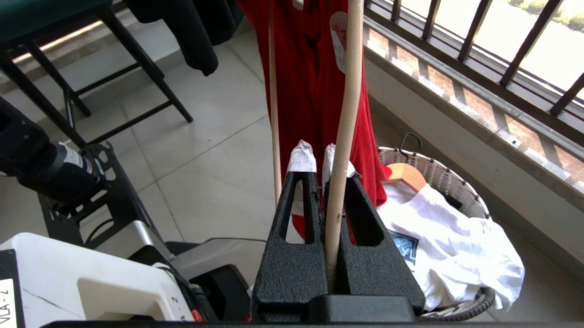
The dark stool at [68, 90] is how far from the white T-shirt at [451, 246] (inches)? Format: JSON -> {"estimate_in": 59.8}
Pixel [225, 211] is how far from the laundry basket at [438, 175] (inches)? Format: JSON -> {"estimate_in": 27.8}
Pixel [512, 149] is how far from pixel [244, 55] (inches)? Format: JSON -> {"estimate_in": 48.9}
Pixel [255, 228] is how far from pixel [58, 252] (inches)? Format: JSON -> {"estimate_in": 29.7}
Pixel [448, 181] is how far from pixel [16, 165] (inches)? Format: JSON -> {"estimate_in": 30.7}
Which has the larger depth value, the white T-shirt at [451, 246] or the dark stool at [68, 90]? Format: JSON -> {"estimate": "dark stool"}
